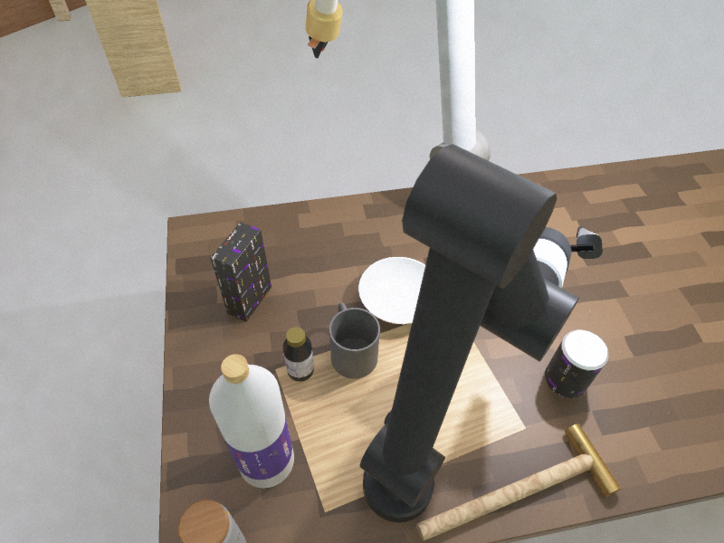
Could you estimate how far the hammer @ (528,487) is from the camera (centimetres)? 84.2 cm, roughly.
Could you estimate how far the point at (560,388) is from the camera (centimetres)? 94.3 cm, roughly.
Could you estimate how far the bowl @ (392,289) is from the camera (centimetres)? 109.1 cm, roughly.
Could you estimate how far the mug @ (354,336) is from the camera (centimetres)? 101.8 cm, roughly.
